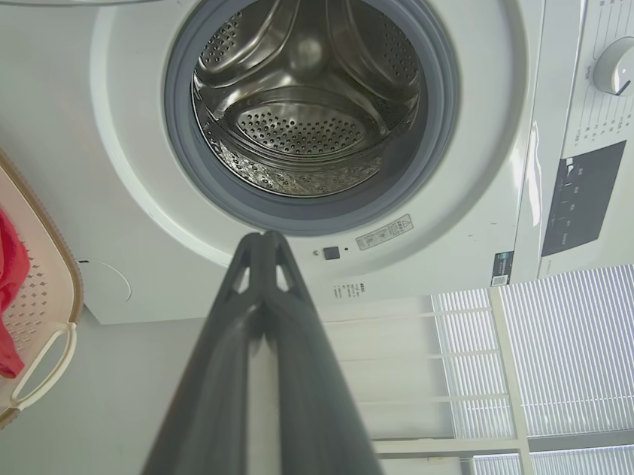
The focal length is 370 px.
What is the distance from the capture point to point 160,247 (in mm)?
533

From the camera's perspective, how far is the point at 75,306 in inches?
18.10

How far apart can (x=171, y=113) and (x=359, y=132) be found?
0.505 metres

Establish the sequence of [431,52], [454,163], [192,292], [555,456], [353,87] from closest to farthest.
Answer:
[431,52]
[454,163]
[192,292]
[353,87]
[555,456]

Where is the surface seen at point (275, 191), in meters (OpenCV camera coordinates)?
(-0.063, -0.069, 0.545)

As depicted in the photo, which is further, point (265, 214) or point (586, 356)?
point (586, 356)

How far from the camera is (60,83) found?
380 millimetres

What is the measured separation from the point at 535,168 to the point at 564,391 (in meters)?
1.872

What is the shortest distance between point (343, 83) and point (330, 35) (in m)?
0.099

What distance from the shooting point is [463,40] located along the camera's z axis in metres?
0.375

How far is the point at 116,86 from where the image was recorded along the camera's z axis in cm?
40.0

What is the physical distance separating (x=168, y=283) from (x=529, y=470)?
2040 mm

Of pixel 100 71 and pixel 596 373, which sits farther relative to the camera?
pixel 596 373

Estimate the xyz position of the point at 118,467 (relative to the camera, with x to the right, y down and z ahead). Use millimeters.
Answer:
(-390, 456, 698)

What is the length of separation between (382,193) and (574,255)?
30.0cm

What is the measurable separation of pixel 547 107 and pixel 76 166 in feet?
1.855

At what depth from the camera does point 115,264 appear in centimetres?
55.9

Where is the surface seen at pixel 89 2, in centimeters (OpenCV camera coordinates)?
(-22.9, -23.7, 33.2)

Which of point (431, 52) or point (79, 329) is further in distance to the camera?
point (79, 329)

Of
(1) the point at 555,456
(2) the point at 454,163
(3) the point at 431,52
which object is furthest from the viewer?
(1) the point at 555,456

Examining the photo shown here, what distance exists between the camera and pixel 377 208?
0.510 meters

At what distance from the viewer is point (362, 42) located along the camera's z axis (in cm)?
69.2

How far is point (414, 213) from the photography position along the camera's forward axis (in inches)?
20.23
